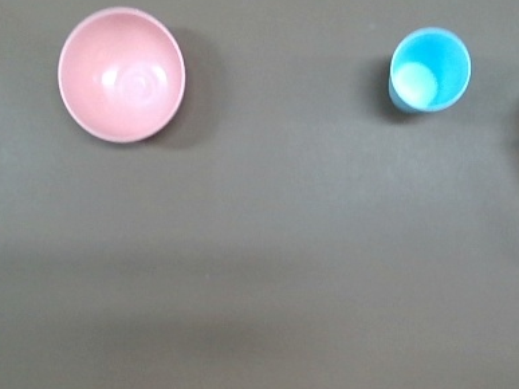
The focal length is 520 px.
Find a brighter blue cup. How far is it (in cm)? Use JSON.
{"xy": [429, 65], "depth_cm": 55.8}
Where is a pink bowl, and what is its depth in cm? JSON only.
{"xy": [120, 61], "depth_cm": 56.4}
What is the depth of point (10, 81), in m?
0.589
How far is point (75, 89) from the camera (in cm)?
54.8
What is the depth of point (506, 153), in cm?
57.5
